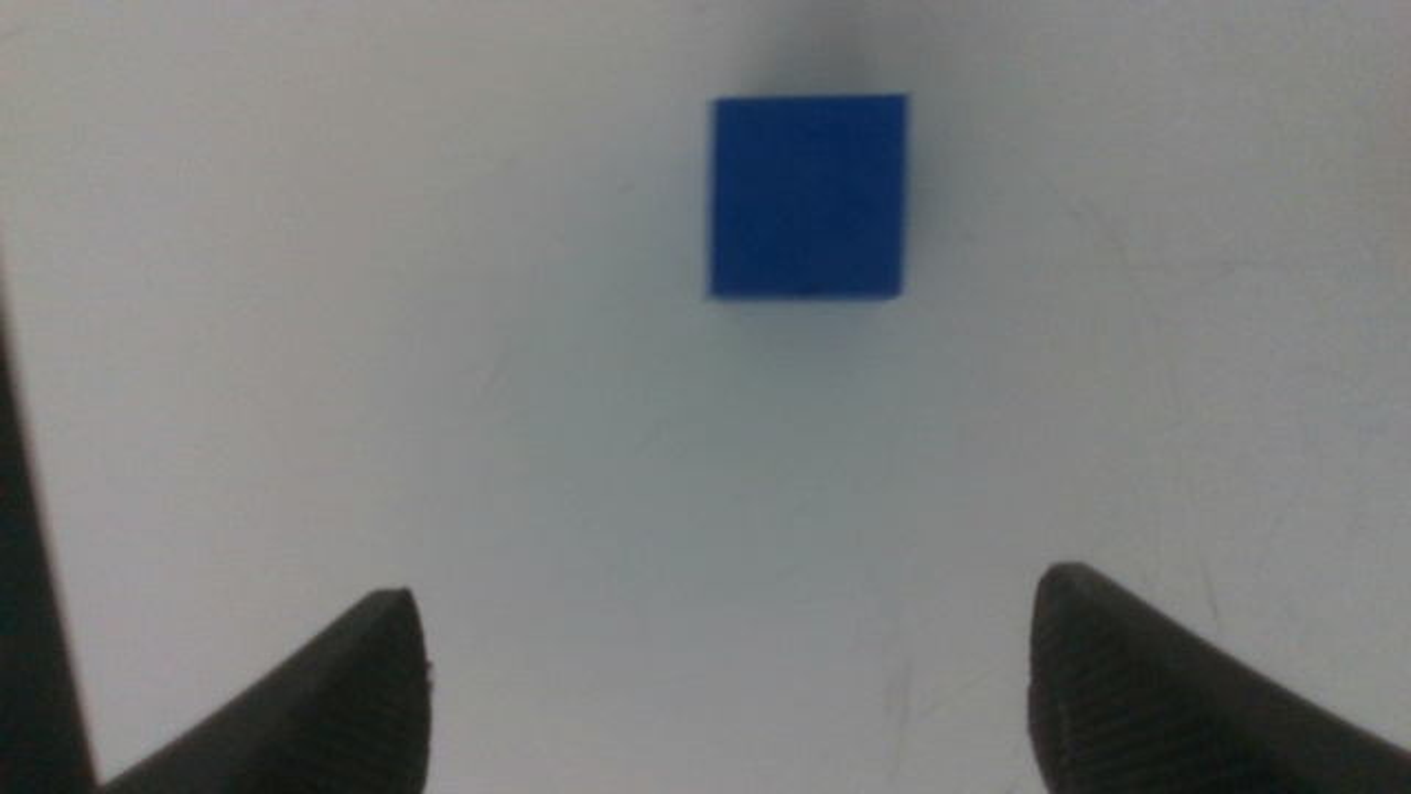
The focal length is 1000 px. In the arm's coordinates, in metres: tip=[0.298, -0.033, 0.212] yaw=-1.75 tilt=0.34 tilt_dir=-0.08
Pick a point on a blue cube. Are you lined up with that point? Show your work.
Blue cube: at (810, 151)
Going straight down, the gripper lands at: (745, 480)
Offset right in the picture ≈ 0.019 m
Offset up in the picture ≈ 0.088 m
Picture right, in the arm's axes = (cos(yaw), sin(yaw)) = (cos(-1.75), sin(-1.75)) = (-0.178, -0.984)
Picture up, in the arm's axes = (-sin(yaw), cos(yaw)) = (0.984, -0.178)
Move = offset right × picture right + offset up × picture up = 0.019 × (-0.178, -0.984) + 0.088 × (0.984, -0.178) = (0.083, -0.034) m
Target = tip + move = (0.298, -0.033) + (0.083, -0.034) = (0.381, -0.067) m
Length of the move = √(0.083² + (-0.034)²) = 0.090 m
Lined up (within 0.02 m)? 0.090 ≥ 0.02, so no
